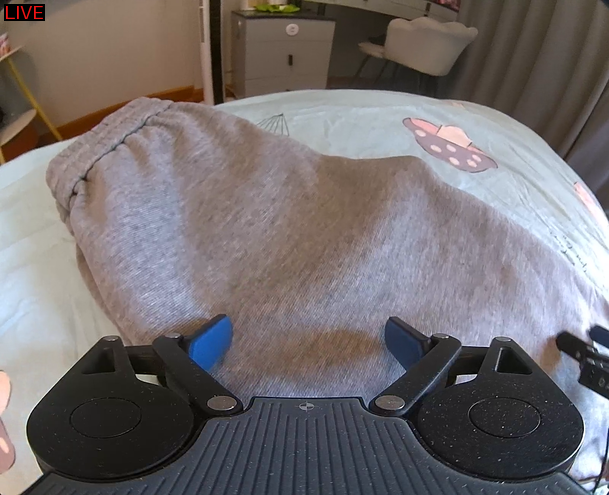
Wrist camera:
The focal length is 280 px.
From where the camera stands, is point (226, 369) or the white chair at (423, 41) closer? Point (226, 369)
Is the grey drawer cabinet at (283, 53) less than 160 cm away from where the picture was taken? Yes
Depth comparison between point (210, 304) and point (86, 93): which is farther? Point (86, 93)
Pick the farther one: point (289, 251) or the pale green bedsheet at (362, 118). The pale green bedsheet at (362, 118)
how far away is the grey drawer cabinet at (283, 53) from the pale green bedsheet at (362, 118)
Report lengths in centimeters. Roughly 93.0 cm
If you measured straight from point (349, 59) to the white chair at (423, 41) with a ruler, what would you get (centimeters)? Roughly 42.6 cm
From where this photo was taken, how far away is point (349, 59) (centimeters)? Roughly 119.3 cm
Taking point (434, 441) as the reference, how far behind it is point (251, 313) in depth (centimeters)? Roughly 11.0 cm
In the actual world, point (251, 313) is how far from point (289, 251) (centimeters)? Roughly 4.9 cm
